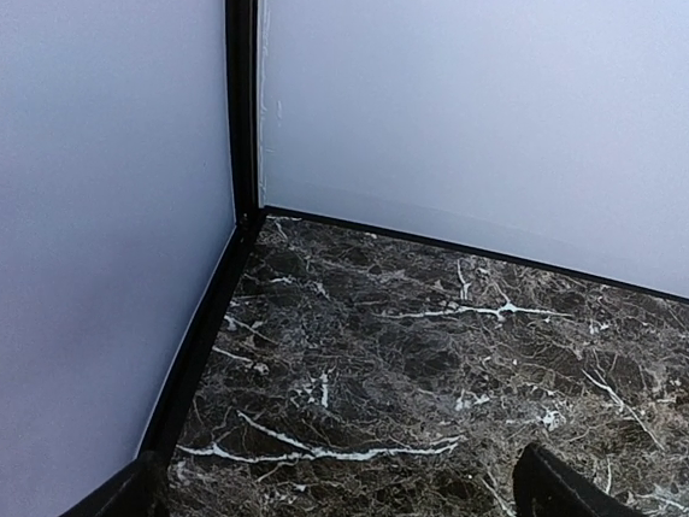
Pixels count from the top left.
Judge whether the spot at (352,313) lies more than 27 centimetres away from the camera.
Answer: Yes.
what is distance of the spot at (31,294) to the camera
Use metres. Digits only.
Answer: 0.198
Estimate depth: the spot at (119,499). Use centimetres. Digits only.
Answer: 6.8
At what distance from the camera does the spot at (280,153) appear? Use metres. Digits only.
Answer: 0.556
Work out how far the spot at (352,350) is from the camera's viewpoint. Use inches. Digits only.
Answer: 17.9
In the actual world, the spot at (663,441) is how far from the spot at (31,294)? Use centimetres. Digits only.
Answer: 67.9
